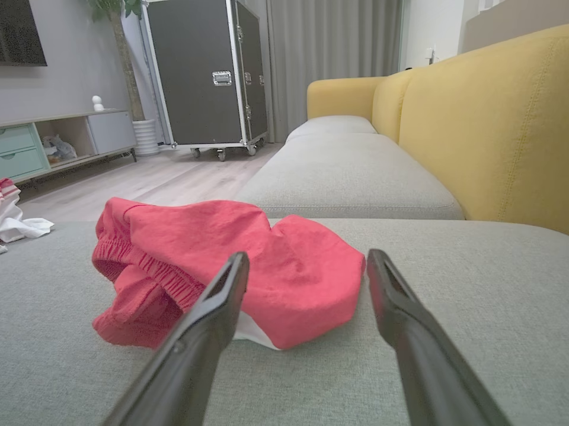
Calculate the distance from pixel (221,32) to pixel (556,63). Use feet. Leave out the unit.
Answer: 8.2
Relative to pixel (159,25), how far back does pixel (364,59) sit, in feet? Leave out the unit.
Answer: 2.9
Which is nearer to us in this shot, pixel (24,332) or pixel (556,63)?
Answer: pixel (24,332)
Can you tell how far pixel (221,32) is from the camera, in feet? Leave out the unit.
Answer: 8.1
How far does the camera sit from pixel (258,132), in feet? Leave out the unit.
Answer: 10.4
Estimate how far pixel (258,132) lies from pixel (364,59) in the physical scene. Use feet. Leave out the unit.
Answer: 4.9
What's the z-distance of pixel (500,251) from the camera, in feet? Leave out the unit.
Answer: 1.1
